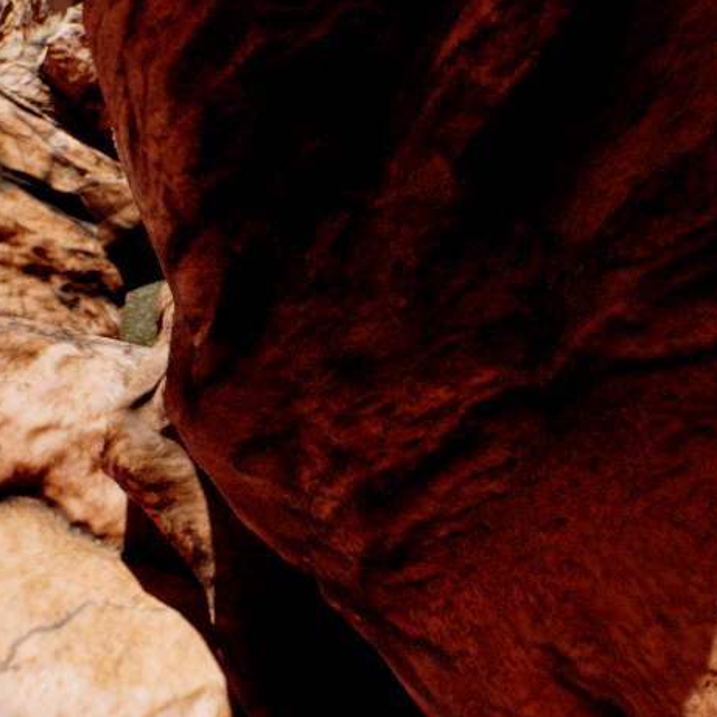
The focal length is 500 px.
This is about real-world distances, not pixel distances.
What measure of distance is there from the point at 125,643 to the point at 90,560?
232 cm

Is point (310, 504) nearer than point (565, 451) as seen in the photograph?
No

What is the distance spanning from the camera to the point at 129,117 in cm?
388

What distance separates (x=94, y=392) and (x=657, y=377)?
1204 cm

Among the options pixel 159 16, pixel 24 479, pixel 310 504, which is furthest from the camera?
pixel 24 479

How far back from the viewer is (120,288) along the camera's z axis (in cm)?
1905

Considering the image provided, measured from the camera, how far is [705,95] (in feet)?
6.63

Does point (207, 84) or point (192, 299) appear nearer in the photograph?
point (207, 84)

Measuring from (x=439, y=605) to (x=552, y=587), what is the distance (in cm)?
113

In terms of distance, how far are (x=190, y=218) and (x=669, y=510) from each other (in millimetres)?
4024

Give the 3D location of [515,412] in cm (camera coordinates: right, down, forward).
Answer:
(99, 34, 312)

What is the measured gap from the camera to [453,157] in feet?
10.3

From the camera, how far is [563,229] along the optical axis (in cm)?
280

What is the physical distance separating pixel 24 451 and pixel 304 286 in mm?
9598

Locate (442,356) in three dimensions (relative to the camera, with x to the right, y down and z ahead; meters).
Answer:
(0.58, -0.01, 3.39)

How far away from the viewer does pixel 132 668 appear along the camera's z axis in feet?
24.7

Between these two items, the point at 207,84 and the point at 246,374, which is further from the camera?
the point at 246,374

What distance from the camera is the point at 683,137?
210 cm

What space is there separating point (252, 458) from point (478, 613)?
8.57 ft

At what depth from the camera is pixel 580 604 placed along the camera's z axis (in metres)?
2.65

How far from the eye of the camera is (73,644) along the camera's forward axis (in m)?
7.73

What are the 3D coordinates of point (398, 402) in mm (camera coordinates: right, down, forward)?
(303, 322, 3666)

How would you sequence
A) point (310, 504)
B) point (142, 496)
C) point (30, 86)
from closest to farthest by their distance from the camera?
1. point (310, 504)
2. point (142, 496)
3. point (30, 86)
